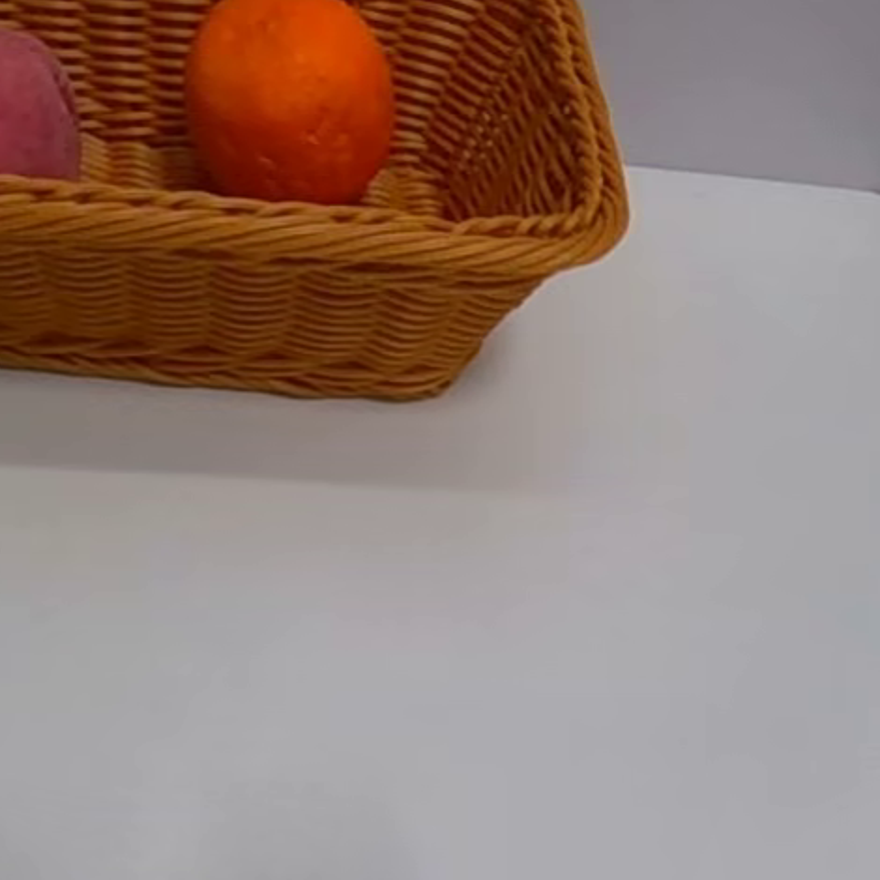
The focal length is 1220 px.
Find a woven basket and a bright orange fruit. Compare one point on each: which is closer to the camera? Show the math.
Woven basket: at (117, 274), depth ~ 35.5 cm
Bright orange fruit: at (293, 87), depth ~ 39.4 cm
Comparison: 35.5 < 39.4
Closer to the camera: woven basket
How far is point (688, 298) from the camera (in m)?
0.477
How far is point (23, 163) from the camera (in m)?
0.366
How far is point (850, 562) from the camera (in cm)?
39.6
